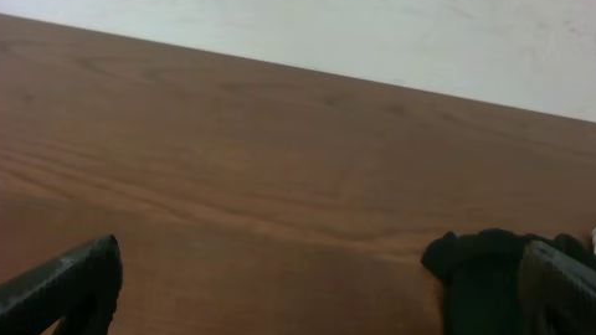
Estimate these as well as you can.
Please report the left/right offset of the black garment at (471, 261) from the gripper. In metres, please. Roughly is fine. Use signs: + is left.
-0.11
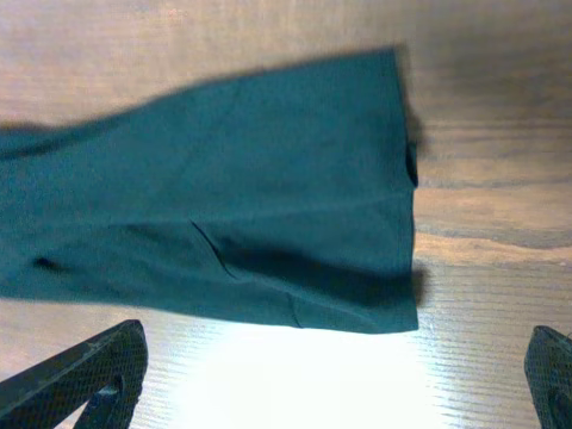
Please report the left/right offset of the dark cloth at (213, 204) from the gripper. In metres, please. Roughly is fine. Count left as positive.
0.08
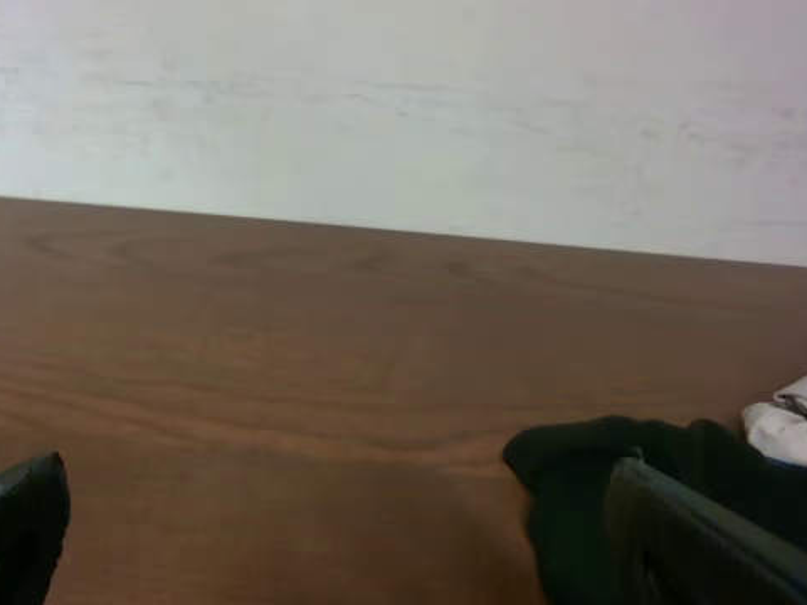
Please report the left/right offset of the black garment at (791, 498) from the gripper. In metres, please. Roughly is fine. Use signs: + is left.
-0.24
